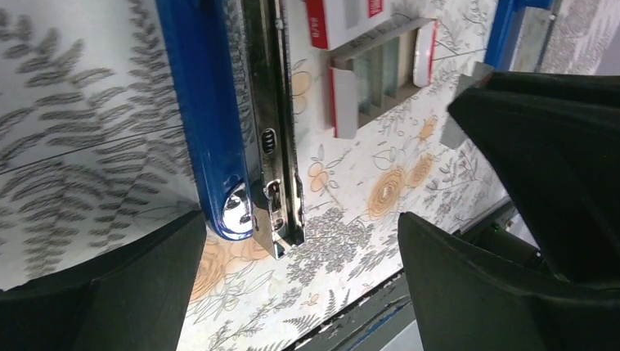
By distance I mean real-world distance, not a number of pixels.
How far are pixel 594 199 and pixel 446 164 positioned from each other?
19.6cm

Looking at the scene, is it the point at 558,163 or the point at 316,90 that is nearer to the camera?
the point at 558,163

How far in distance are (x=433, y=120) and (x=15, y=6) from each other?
0.767 feet

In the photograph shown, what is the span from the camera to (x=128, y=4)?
98mm

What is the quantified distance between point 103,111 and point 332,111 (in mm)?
103

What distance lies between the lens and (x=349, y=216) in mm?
233

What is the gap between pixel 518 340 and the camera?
0.217 feet

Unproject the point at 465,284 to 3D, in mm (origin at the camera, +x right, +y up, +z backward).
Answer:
(39, -27, -88)

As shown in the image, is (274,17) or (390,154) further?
(390,154)

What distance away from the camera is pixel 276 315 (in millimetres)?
229

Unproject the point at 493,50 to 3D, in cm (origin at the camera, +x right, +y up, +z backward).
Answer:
(13.5, 9.2, -25.6)

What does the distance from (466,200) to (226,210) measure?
31.5cm

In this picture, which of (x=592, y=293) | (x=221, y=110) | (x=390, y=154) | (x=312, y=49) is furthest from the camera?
(x=390, y=154)

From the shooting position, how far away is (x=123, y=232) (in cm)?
12.9

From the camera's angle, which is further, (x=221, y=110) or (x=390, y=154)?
(x=390, y=154)

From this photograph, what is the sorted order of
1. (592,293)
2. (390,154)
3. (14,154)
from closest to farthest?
(592,293)
(14,154)
(390,154)

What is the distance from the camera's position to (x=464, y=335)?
8.8 cm

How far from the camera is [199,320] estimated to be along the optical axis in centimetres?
18.1

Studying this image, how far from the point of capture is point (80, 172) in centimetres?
11.0

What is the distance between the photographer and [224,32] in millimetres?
114

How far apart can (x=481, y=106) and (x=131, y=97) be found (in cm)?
12.1

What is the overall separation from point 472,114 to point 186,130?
0.107 metres

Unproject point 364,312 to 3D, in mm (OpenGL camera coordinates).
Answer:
(51, -128, -329)
